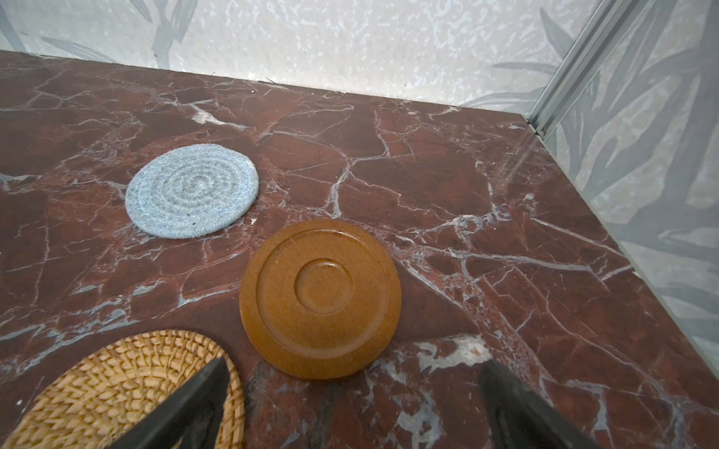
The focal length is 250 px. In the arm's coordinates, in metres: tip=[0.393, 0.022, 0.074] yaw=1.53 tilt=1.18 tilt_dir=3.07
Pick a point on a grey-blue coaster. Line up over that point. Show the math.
Grey-blue coaster: pixel (193, 191)
Where the gripper would land: (336, 402)
Offset right in the picture ≈ -0.129 m
Offset up in the picture ≈ 0.143 m
Picture right, in the arm's axes = (cos(yaw), sin(yaw)) = (cos(1.53), sin(1.53)) = (0.041, 0.999)
Picture up, in the arm's axes = (-sin(yaw), cos(yaw)) = (-0.999, 0.041)
Move = offset right × picture right + offset up × picture up = -0.129 × (0.041, 0.999) + 0.143 × (-0.999, 0.041) = (-0.148, -0.123) m
Target = tip + move = (0.393, 0.022) + (-0.148, -0.123) = (0.245, -0.101) m
Distance to move = √((-0.148)² + (-0.123)²) = 0.192 m
Already lined up (within 0.02 m)? 0.192 ≥ 0.02, so no
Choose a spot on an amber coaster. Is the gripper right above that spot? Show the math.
Amber coaster: pixel (320, 293)
Where the gripper would land: (336, 402)
Offset right in the picture ≈ -0.012 m
Offset up in the picture ≈ 0.058 m
Picture right, in the arm's axes = (cos(yaw), sin(yaw)) = (cos(1.53), sin(1.53)) = (0.041, 0.999)
Picture up, in the arm's axes = (-sin(yaw), cos(yaw)) = (-0.999, 0.041)
Move = offset right × picture right + offset up × picture up = -0.012 × (0.041, 0.999) + 0.058 × (-0.999, 0.041) = (-0.058, -0.010) m
Target = tip + move = (0.393, 0.022) + (-0.058, -0.010) = (0.335, 0.012) m
Distance to move = √((-0.058)² + (-0.010)²) = 0.059 m
Lined up (within 0.02 m)? 0.059 ≥ 0.02, so no
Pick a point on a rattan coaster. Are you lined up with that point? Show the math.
Rattan coaster: pixel (108, 391)
Where the gripper would land: (336, 402)
Offset right in the picture ≈ -0.119 m
Offset up in the picture ≈ 0.002 m
Picture right, in the arm's axes = (cos(yaw), sin(yaw)) = (cos(1.53), sin(1.53)) = (0.041, 0.999)
Picture up, in the arm's axes = (-sin(yaw), cos(yaw)) = (-0.999, 0.041)
Move = offset right × picture right + offset up × picture up = -0.119 × (0.041, 0.999) + 0.002 × (-0.999, 0.041) = (-0.007, -0.119) m
Target = tip + move = (0.393, 0.022) + (-0.007, -0.119) = (0.386, -0.097) m
Distance to move = √((-0.007)² + (-0.119)²) = 0.119 m
Lined up (within 0.02 m)? 0.119 ≥ 0.02, so no
